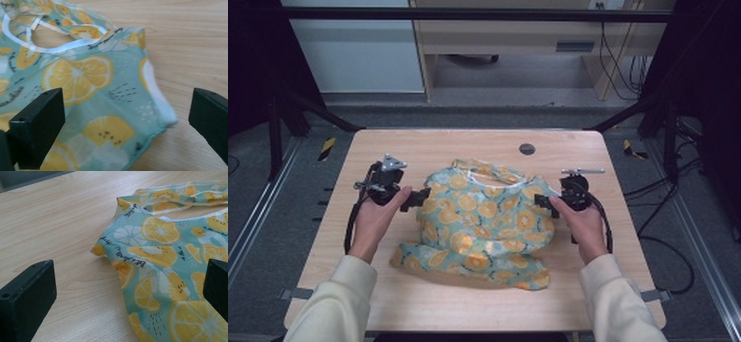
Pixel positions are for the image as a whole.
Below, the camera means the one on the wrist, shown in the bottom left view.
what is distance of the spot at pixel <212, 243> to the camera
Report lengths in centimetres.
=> Approximately 21.2 centimetres.
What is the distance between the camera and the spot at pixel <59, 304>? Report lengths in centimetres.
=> It's roughly 19.7 centimetres from the lens.
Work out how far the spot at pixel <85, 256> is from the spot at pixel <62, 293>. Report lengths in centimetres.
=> roughly 6.0 centimetres
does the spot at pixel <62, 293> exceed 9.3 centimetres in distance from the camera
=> yep
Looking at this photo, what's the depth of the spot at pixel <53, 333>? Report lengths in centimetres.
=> The camera is 18.0 centimetres from the spot at pixel <53, 333>.
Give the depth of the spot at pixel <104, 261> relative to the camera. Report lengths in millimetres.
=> About 230 millimetres from the camera.
